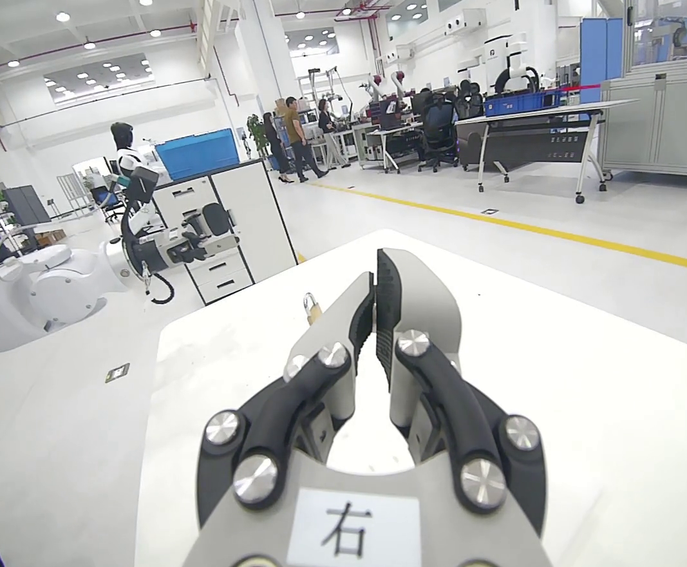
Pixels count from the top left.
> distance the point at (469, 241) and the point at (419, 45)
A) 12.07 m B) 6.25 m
B
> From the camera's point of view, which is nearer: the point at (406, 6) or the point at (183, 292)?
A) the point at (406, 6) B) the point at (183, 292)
B
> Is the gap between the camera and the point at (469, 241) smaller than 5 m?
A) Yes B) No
A
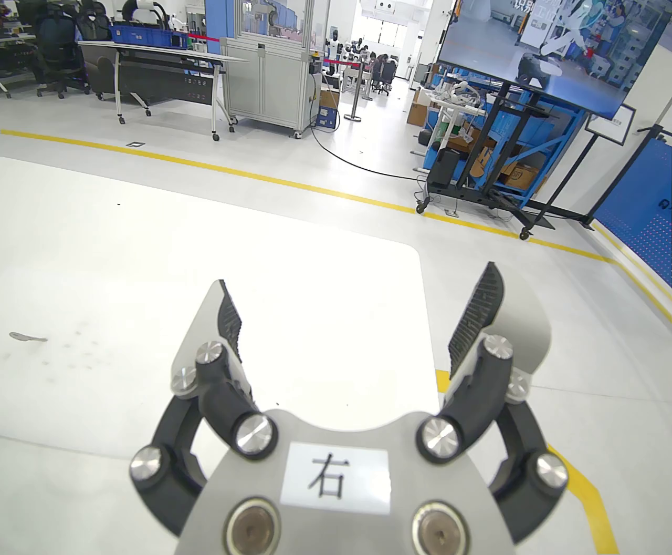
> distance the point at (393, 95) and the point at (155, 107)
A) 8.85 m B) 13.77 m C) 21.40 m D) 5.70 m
D
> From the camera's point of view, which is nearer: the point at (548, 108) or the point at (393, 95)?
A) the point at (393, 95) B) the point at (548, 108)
B
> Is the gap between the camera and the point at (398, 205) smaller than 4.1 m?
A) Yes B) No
A
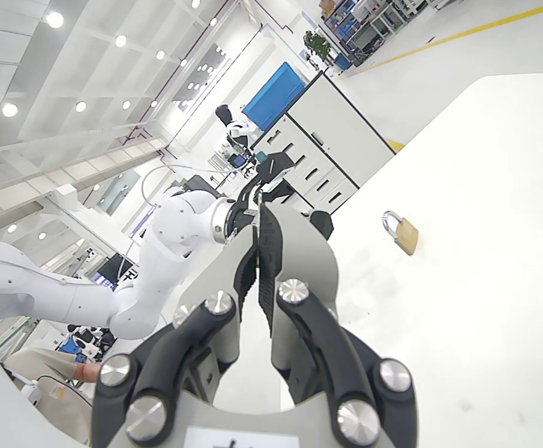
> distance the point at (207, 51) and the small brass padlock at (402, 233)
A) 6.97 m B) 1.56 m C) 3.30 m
A
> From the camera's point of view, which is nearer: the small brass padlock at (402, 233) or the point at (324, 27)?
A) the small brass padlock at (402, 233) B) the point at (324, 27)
A
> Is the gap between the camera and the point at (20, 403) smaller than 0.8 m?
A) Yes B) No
A
